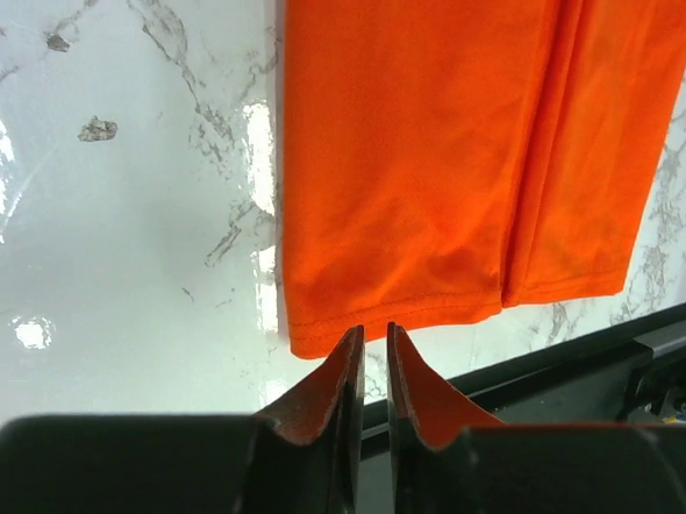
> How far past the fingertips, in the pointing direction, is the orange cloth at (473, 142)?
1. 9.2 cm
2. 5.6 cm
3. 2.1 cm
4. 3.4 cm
1.
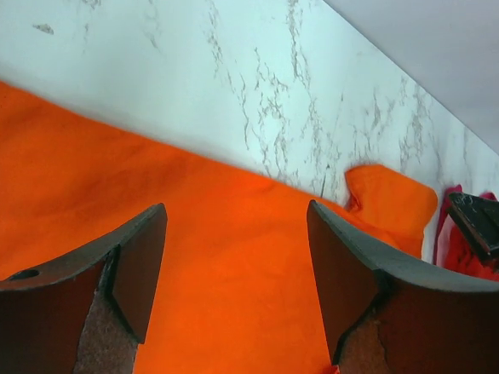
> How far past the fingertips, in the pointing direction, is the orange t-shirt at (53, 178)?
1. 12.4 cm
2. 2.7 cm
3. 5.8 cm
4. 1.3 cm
3.
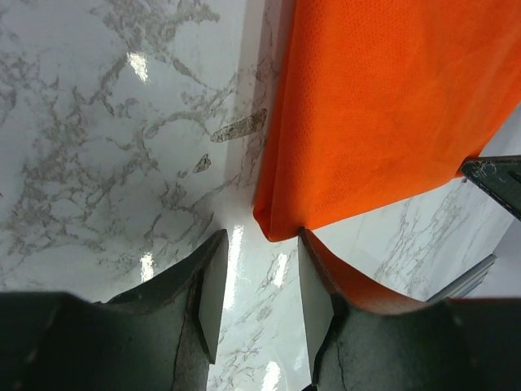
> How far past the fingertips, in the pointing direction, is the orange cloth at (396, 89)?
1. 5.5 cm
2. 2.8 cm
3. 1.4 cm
1.
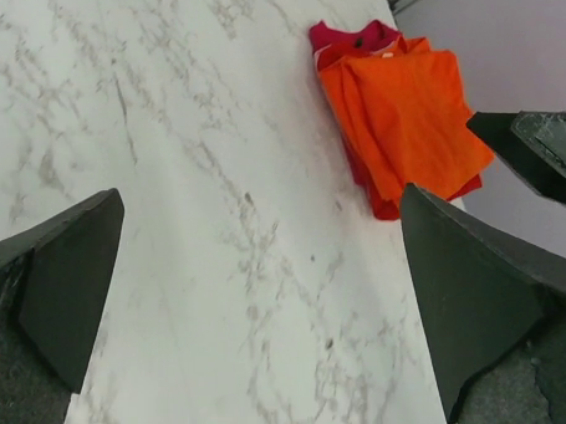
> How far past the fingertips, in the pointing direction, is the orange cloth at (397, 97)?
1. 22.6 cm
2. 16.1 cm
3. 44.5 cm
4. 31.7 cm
4.
